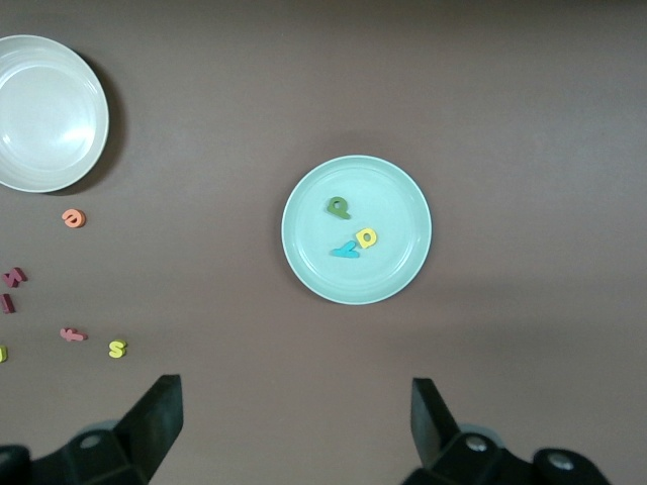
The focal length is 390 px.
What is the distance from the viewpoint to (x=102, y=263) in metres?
0.551

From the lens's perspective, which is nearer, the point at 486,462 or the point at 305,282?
the point at 486,462

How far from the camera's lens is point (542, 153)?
53.1cm

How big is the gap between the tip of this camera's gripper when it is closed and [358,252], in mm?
385

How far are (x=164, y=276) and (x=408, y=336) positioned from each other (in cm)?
35.8

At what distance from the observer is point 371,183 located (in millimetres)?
531

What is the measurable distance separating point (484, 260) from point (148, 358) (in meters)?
0.503

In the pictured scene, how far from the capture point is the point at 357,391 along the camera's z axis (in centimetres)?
56.9

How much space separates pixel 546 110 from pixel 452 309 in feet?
0.985

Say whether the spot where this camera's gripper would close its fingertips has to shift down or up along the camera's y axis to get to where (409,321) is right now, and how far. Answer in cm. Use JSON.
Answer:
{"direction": "down", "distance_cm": 5.1}

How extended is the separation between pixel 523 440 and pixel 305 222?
0.453 metres

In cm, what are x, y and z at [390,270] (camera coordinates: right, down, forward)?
(8.9, 3.6, 54.1)

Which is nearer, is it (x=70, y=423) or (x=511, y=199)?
(x=511, y=199)

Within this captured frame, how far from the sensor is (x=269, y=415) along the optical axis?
1.883ft

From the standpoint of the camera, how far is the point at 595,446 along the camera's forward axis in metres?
0.573

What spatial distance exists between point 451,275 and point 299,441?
0.330m

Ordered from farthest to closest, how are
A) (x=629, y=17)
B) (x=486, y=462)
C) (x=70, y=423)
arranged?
(x=70, y=423)
(x=629, y=17)
(x=486, y=462)

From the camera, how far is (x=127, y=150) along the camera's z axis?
0.534 meters

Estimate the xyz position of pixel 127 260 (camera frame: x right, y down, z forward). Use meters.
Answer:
(-0.280, 0.023, 0.550)

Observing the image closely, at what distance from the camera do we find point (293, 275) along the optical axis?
55.1cm

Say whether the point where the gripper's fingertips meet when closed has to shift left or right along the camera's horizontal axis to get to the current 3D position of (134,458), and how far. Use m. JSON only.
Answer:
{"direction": "left", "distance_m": 0.045}

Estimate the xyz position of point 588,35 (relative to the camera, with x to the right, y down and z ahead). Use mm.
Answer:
(349, -277, 515)

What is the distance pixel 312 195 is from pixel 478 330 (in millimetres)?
304

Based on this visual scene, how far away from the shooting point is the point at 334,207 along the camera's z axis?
53.2cm

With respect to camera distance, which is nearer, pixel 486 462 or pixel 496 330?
pixel 486 462

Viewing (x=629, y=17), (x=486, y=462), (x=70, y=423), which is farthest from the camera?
(x=70, y=423)

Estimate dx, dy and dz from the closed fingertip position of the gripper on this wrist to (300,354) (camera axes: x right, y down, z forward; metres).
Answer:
(-0.026, 0.099, 0.400)
